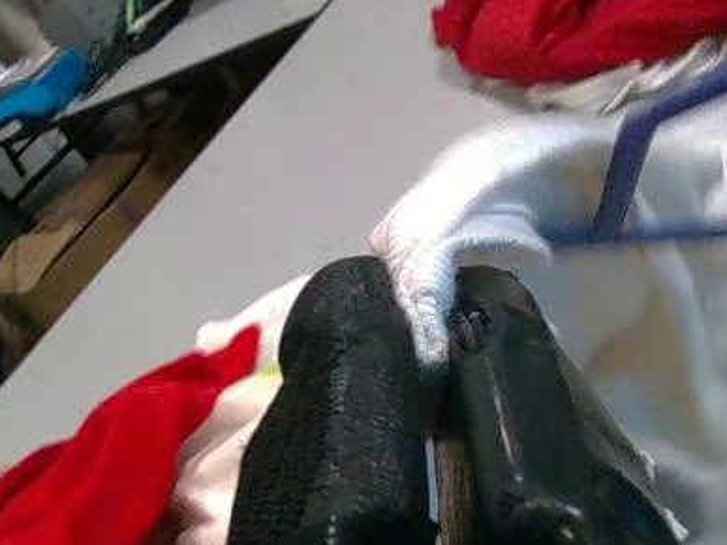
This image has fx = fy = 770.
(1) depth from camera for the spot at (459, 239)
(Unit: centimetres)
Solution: 8.9 centimetres.
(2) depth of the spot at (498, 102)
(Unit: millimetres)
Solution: The camera is 574 millimetres from the spot at (498, 102).
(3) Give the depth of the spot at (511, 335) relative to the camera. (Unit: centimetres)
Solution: The spot at (511, 335) sits about 7.3 centimetres away.
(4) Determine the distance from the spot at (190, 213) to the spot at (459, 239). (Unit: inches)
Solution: ~27.8 inches
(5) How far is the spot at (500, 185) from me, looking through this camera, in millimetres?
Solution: It's about 102 millimetres away.
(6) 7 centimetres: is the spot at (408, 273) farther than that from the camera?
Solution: yes
